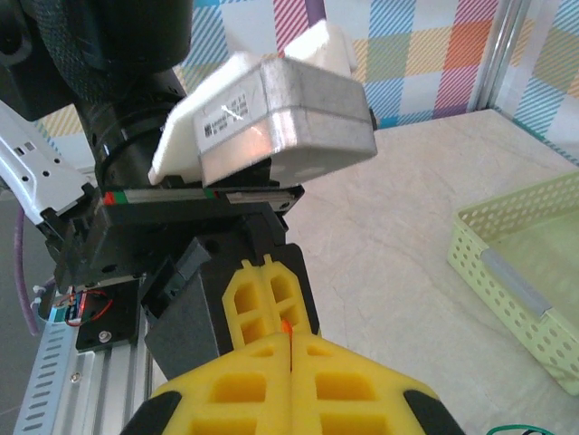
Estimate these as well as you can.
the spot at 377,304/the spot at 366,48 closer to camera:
spot at 377,304
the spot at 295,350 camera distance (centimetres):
8
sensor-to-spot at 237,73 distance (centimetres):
9
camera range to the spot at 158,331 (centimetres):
14
